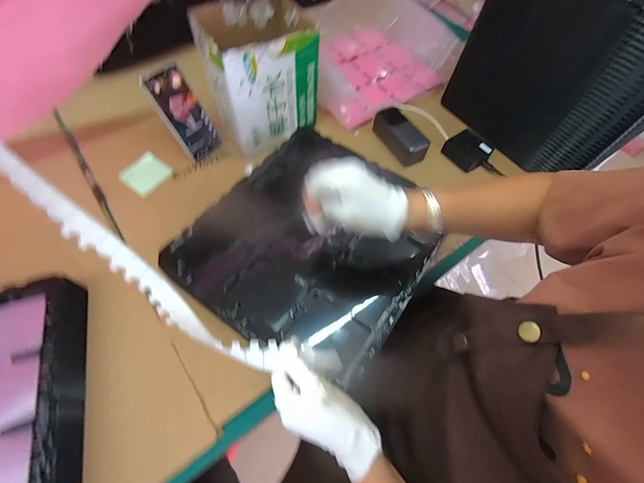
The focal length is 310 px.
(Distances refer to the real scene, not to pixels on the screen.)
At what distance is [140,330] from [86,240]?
185mm

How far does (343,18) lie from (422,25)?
24.8cm

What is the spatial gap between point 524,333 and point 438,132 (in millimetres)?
518

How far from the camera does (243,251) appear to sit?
491mm

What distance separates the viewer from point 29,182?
0.32m

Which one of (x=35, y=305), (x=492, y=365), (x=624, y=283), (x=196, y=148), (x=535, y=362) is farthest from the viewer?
(x=196, y=148)

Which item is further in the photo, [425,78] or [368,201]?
[425,78]

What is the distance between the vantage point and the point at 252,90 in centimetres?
52.5

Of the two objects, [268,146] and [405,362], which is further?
[268,146]

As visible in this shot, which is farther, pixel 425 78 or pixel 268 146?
pixel 425 78

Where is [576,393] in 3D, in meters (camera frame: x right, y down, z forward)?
(0.186, 0.111, 0.227)

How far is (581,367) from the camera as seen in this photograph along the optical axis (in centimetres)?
23.0

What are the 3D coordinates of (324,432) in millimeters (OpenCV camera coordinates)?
(3, 199, 324)

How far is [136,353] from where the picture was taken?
18.38 inches

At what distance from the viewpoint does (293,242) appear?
0.51 meters

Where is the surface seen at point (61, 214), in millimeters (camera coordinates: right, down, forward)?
(-285, -30, 341)

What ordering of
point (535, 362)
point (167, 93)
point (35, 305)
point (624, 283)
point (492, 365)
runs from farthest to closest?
point (167, 93), point (35, 305), point (492, 365), point (535, 362), point (624, 283)

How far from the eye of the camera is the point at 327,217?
376 mm

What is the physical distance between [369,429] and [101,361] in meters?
0.39

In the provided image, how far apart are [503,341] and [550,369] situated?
4.0 cm

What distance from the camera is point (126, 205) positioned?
580 mm

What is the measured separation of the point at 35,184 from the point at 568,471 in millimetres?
531

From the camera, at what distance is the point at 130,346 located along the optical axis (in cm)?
46.9
